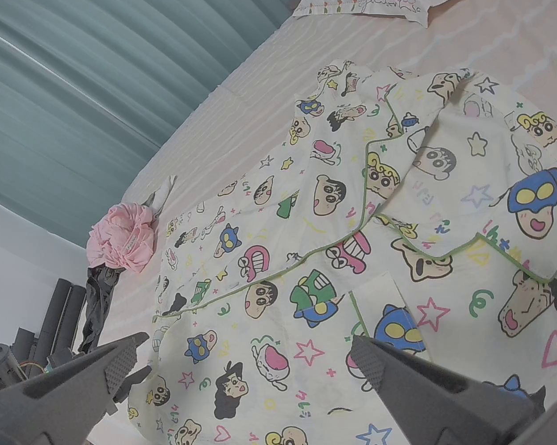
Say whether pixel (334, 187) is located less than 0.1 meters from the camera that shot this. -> No
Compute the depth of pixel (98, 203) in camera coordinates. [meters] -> 1.670 meters
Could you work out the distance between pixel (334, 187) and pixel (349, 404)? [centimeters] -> 21.0 centimeters
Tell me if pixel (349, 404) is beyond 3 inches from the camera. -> Yes
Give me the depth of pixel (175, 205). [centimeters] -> 58.0 centimeters
